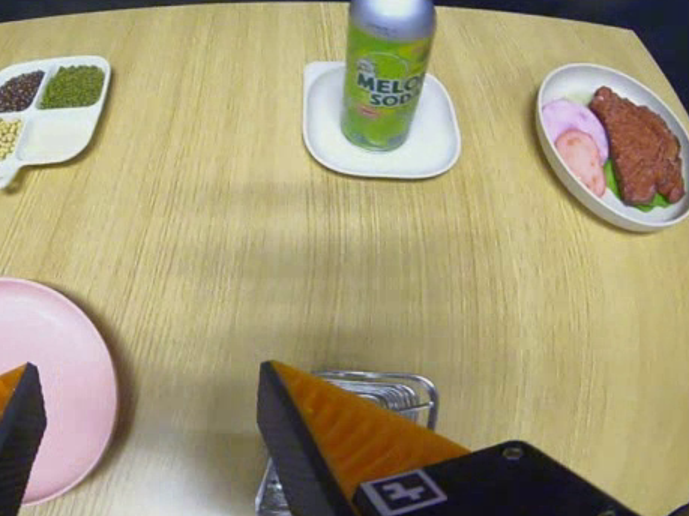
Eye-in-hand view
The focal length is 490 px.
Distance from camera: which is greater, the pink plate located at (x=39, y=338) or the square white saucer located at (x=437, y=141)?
square white saucer
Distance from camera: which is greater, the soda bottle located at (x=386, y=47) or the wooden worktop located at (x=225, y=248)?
wooden worktop
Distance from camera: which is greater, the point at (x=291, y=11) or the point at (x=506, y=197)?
point at (x=291, y=11)
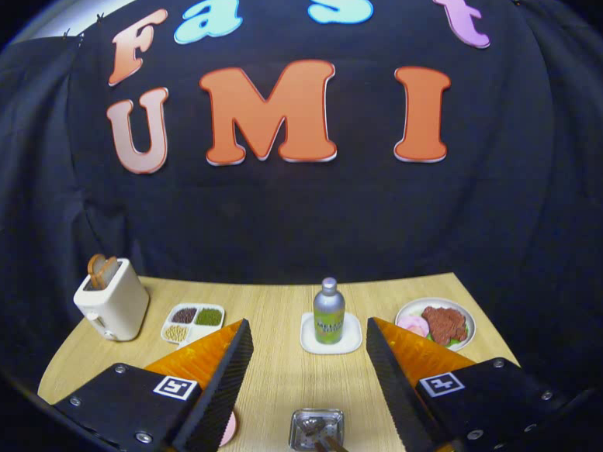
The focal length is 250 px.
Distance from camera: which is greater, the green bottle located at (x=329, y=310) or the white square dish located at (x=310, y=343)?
white square dish
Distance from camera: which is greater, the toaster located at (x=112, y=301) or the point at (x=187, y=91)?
point at (x=187, y=91)
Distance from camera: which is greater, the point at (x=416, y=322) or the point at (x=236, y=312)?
point at (x=236, y=312)
